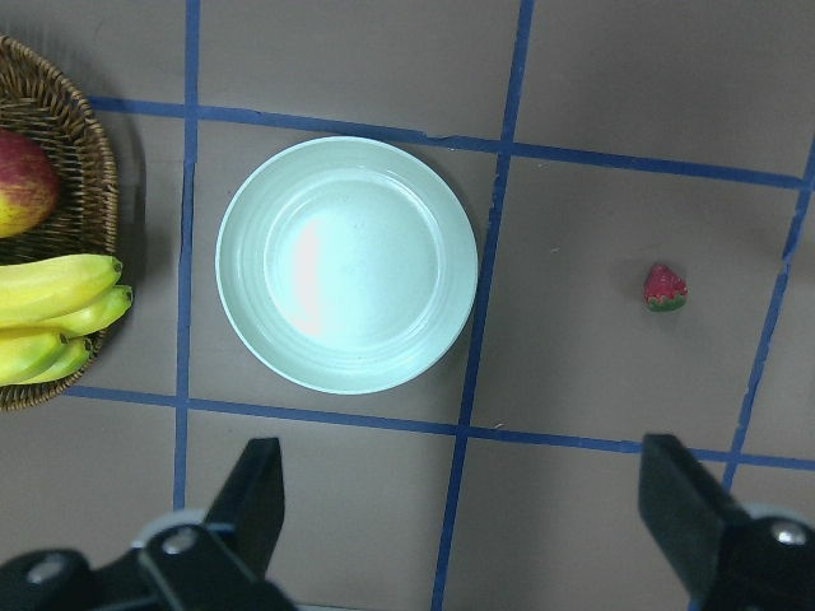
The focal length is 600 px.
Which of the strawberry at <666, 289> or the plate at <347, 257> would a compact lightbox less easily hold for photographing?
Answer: the plate
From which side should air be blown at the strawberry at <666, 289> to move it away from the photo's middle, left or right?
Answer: left
